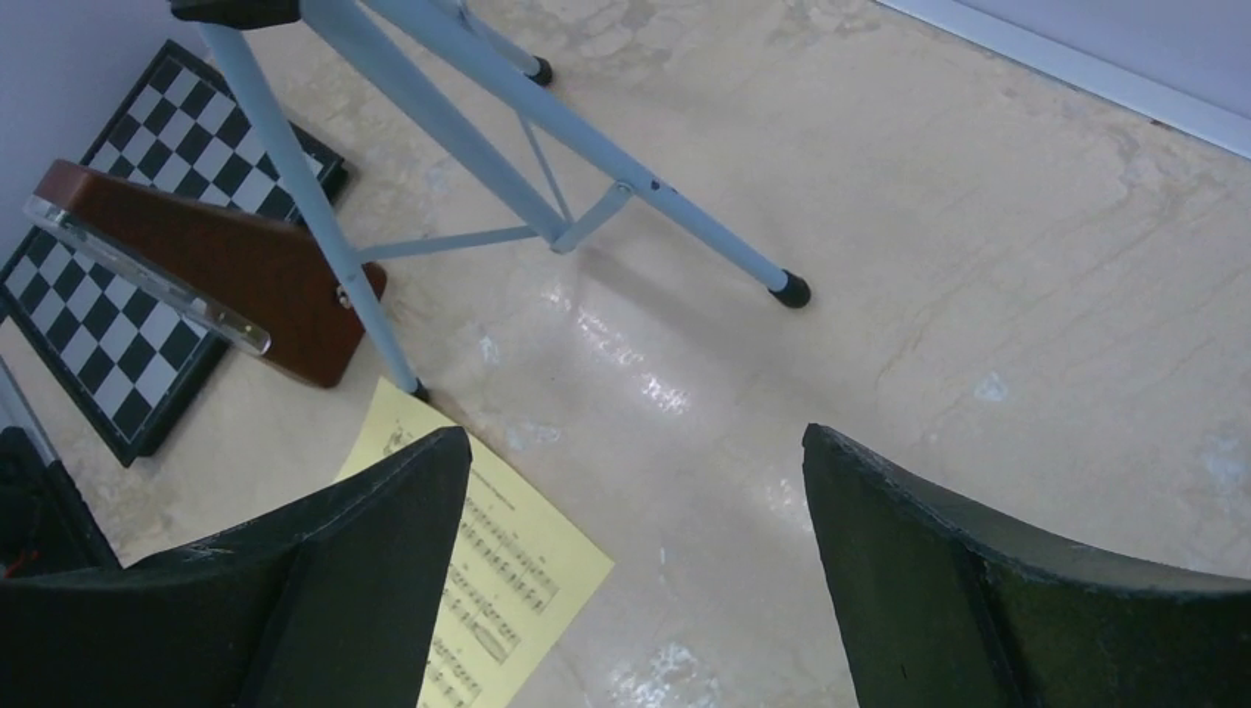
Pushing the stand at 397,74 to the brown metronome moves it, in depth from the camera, farther
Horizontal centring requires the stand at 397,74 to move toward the right.
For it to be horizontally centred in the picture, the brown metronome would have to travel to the right.
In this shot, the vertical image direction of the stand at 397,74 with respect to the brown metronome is up.
